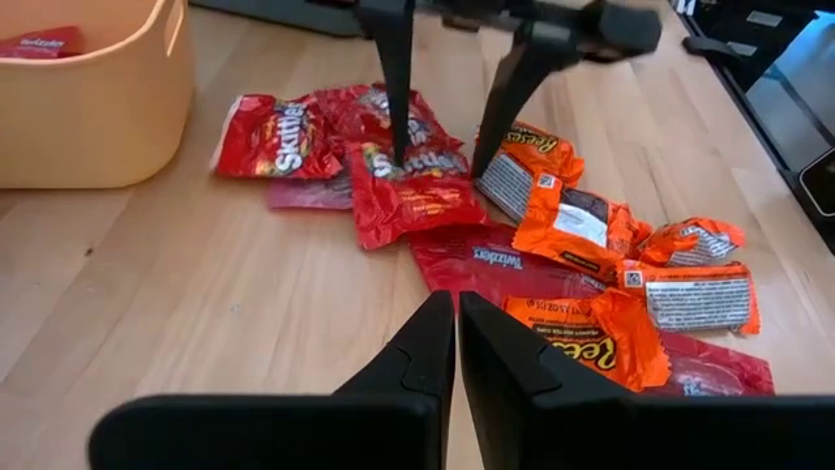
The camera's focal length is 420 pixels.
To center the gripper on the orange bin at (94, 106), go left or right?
left
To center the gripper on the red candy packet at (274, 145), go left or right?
left
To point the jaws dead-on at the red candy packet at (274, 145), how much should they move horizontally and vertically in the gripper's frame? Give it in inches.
3.7 inches left and 1.0 inches up
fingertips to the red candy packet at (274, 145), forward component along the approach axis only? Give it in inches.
5.6 inches
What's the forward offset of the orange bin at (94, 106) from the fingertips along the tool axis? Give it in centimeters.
8.1 centimeters
